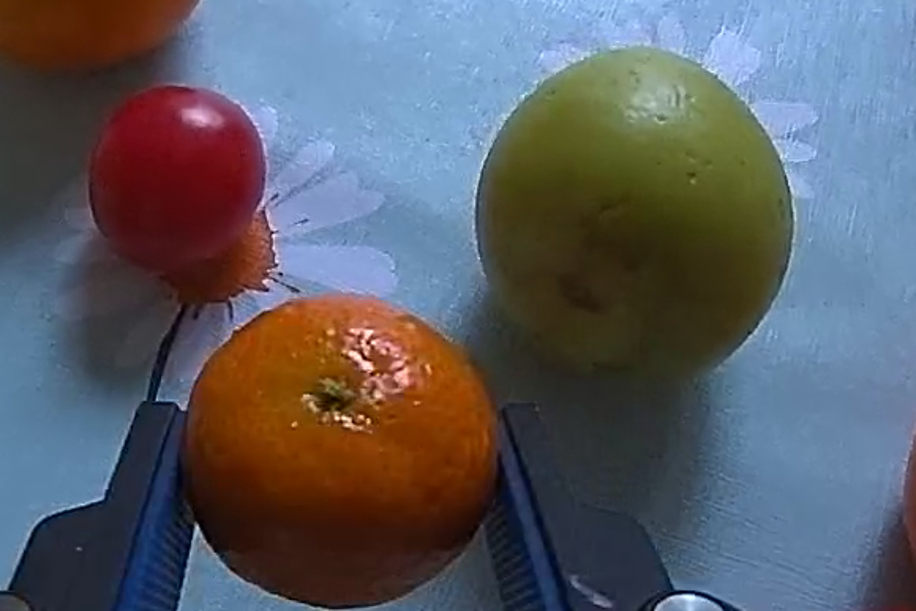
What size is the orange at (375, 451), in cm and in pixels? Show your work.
Actual span ≈ 3.4 cm
Edges: (183, 451), (496, 451)
Span in the image = 496 − 183 = 313 px
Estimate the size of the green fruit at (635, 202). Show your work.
Actual span ≈ 4.9 cm
Edges: (626, 367), (644, 47)
Span in the image = √((644 − 626)² + (367 − 47)²) = 321 px
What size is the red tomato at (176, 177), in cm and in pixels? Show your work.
Actual span ≈ 3.2 cm
Edges: (176, 86), (176, 270)
Span in the image = 270 − 86 = 184 px
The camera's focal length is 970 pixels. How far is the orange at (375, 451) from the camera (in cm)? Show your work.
Distance = focal length × actual span ÷ span in the image = 970 × 3.4 ÷ 313 = 10.5 cm
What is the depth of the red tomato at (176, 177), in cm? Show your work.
Distance = focal length × actual span ÷ span in the image = 970 × 3.2 ÷ 184 = 16.9 cm
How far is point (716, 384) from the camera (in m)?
0.160
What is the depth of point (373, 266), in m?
0.175
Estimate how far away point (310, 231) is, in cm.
17.9
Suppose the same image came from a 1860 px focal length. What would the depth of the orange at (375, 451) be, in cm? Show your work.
Distance = focal length × actual span ÷ span in the image = 1860 × 3.4 ÷ 313 = 20.2 cm
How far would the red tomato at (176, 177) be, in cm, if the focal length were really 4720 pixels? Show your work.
Distance = focal length × actual span ÷ span in the image = 4720 × 3.2 ÷ 184 = 82.1 cm
